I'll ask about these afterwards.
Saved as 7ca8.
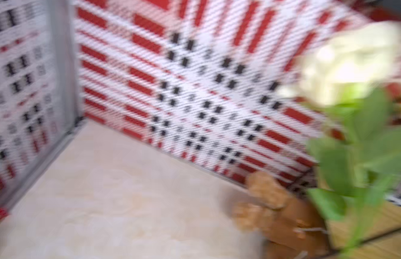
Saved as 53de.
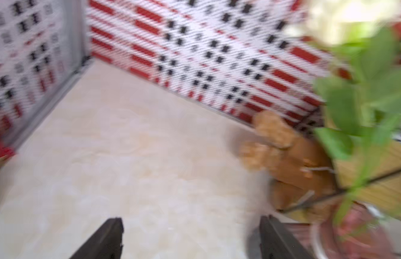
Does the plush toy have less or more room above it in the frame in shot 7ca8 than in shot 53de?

more

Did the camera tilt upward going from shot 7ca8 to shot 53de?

no

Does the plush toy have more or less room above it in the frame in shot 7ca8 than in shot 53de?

more

